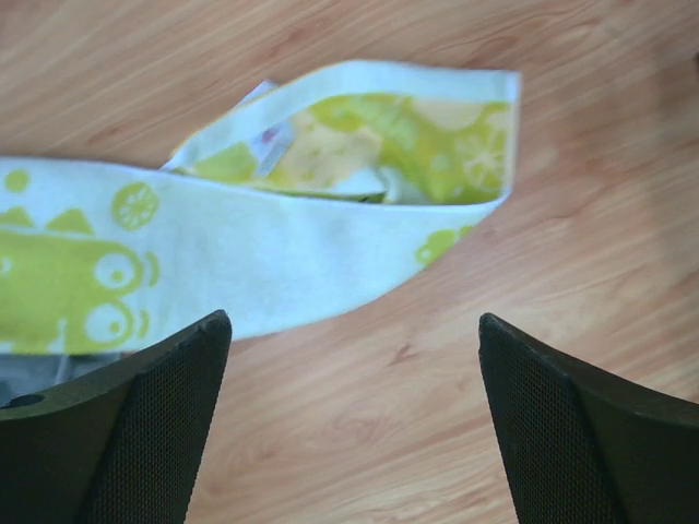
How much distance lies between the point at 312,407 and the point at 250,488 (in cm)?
8.9

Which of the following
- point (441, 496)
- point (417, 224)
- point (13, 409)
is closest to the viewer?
point (13, 409)

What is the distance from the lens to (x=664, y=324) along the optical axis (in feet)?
1.05

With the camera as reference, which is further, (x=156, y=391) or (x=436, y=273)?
(x=436, y=273)

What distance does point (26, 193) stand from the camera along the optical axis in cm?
27.6

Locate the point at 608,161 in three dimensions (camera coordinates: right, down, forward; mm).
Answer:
(179, -74, 300)

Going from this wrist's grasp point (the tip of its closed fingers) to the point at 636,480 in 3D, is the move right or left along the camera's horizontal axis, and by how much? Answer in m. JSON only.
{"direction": "right", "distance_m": 0.044}

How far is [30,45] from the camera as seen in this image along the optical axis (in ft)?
0.94

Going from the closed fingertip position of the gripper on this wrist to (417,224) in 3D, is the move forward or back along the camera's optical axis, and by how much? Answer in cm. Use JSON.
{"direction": "forward", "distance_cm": 14.2}

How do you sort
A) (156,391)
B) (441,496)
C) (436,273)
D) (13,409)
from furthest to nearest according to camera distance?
1. (441,496)
2. (436,273)
3. (156,391)
4. (13,409)

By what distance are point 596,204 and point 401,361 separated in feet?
0.60

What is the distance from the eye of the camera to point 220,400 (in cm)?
33.2

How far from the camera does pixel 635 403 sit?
0.07m

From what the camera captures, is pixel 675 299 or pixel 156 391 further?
pixel 675 299

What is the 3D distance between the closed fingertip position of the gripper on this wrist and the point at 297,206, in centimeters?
16.8

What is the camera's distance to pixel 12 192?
10.80 inches

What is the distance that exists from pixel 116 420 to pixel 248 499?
0.32 m

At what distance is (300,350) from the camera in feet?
1.07

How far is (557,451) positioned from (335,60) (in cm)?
27.5

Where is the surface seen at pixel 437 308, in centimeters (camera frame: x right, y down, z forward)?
(6.0, 3.2, 31.9)

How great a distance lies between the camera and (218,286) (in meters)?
0.31

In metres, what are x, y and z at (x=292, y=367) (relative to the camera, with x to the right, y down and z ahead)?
(-0.050, 0.079, 0.328)

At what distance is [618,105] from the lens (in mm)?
294

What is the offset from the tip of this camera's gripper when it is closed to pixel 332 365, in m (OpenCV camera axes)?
(-0.018, 0.056, 0.178)

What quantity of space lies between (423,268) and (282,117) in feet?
0.47

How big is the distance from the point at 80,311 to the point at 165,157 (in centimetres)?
12.2
